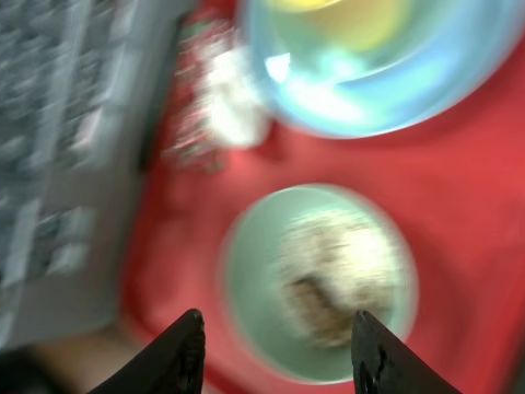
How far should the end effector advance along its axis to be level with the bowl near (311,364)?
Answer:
9.1 cm
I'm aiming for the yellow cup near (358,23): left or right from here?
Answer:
Right
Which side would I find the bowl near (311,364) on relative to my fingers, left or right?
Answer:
Right
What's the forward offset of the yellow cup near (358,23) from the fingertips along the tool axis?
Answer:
13.4 cm
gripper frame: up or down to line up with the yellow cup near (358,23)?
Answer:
Up
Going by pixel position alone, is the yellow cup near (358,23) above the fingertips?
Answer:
Yes
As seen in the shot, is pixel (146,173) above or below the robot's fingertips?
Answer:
Above
